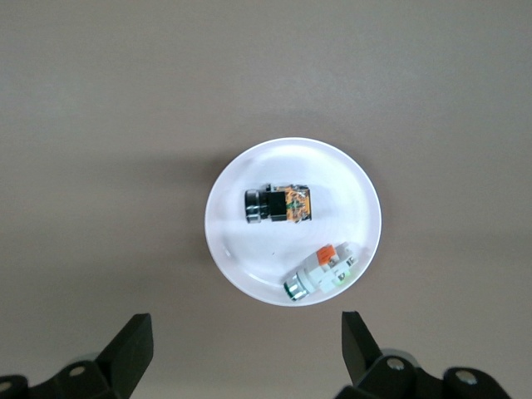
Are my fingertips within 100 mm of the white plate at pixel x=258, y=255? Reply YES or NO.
NO

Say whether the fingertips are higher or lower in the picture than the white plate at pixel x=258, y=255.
lower

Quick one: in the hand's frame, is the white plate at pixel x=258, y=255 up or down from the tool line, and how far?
down: 25 mm

